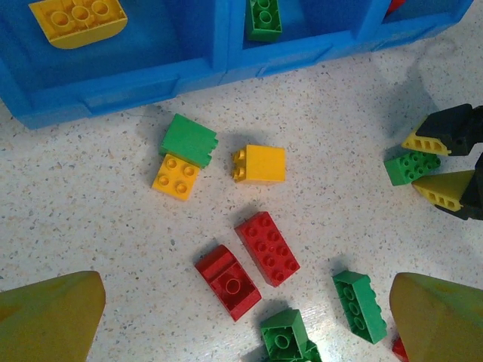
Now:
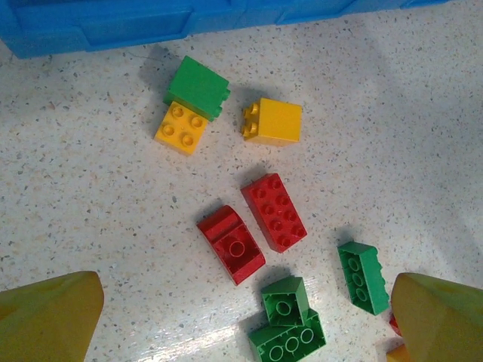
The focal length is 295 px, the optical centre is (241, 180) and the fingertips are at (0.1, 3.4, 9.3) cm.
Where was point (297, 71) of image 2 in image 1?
[281, 114]
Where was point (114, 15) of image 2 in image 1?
[110, 88]
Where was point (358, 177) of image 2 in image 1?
[347, 208]
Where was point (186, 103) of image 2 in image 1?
[178, 155]
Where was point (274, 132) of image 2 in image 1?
[260, 175]
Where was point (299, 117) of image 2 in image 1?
[283, 159]
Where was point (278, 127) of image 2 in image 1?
[263, 170]
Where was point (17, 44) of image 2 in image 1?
[30, 121]
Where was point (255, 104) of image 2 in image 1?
[242, 150]
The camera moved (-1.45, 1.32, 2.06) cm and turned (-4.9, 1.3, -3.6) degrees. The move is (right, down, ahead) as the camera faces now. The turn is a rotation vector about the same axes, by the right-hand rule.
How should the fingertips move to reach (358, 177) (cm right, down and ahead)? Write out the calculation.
In image 1: (347, 208)
Lens distortion: small
With the camera's turn undone = (347, 208) rotated by (4.9, -1.3, 3.6) degrees = (338, 189)
Disparity in x = 338 − 358 = -20 px
Pixels from centre = 338 − 241 = 97 px
Depth = (focal length × move right − pixels from centre × move ahead) / disparity = (295 × (-1.45) − 97 × 2.06) / (-20) = (-427.75 − 199.82) / (-20) = -627.57 / (-20) = 31.4 cm
Right of the camera = (x − centre x) × depth / focal length = (358 − 241) × 31.4 / 295 = 12.5 cm
Down from the camera = (y − centre y) × depth / focal length = (177 − 180) × 31.4 / 295 = -0.3 cm
From the fingertips = (right, down, depth) − fingertips = (12.5, -0.3, 31.4) − (0.1, 3.4, 9.3) = (12.4, -3.7, 22.1) cm
Between the fingers? no
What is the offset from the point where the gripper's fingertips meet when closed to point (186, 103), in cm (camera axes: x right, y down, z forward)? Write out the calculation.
In image 1: (178, 155)
Lens distortion: small
With the camera's turn undone = (178, 155) rotated by (4.9, -1.3, 3.6) degrees = (173, 125)
Disparity in y = 125 − 103 = 22 px
Pixels from centre = 125 − 180 = -55 px
Depth = (focal length × move down − pixels from centre × move ahead) / disparity = (295 × 1.32 − (-55) × 2.06) / 22 = (389.4 − (-113.3)) / 22 = 502.7 / 22 = 22.8 cm
Right of the camera = (x − centre x) × depth / focal length = (186 − 241) × 22.8 / 295 = -4.3 cm
Down from the camera = (y − centre y) × depth / focal length = (103 − 180) × 22.8 / 295 = -6.0 cm
From the fingertips = (right, down, depth) − fingertips = (-4.3, -6.0, 22.8) − (0.1, 3.4, 9.3) = (-4.4, -9.4, 13.5) cm
Between the fingers? no
